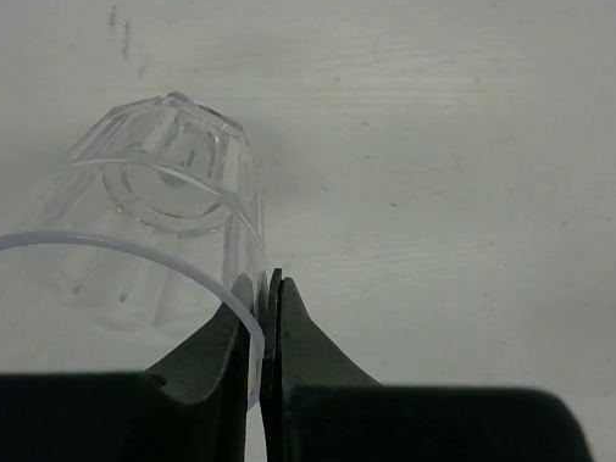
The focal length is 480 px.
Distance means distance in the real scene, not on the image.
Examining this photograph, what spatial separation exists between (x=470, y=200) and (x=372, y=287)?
0.07m

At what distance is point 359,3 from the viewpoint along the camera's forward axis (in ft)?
0.80

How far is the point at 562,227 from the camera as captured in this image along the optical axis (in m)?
0.28

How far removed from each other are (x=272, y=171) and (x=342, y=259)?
6.4 centimetres

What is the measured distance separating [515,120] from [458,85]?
0.04 metres

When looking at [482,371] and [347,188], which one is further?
[482,371]

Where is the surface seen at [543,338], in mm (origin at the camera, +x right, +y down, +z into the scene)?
(144, 66, 296)

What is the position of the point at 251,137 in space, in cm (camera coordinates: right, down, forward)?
(-3.0, -5.1, 25.5)

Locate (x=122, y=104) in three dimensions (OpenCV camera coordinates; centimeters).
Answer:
(-9.8, -6.7, 24.5)

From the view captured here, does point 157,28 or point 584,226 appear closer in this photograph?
point 157,28

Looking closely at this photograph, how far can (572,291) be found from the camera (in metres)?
0.29

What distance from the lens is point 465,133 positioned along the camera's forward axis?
26.3cm

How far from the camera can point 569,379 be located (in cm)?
30.5

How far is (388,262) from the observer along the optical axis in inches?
10.92

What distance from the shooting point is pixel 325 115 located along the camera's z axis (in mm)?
255

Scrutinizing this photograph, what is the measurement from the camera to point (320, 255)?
27.3 cm

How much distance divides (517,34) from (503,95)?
0.03 m

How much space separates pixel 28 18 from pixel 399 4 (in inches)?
7.46

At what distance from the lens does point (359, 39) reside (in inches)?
9.74

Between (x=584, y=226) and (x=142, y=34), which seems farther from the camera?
(x=584, y=226)

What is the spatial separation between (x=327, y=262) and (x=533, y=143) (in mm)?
133
